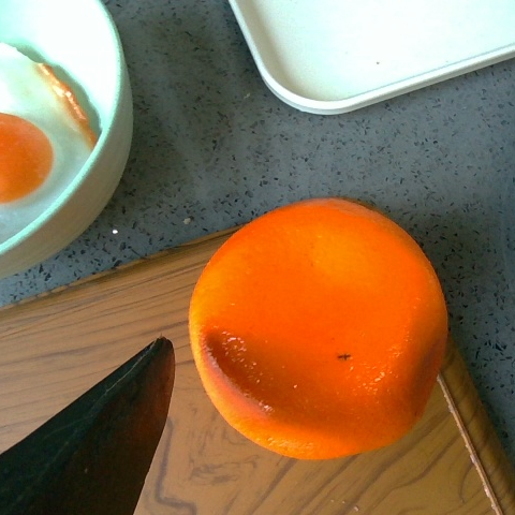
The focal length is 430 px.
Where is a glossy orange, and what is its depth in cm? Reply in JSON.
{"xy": [320, 313], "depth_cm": 10.4}
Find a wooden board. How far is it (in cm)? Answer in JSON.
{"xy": [33, 353], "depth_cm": 15.5}
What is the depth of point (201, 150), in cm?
19.2
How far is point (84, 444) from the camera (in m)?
0.07
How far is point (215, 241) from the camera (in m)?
0.17
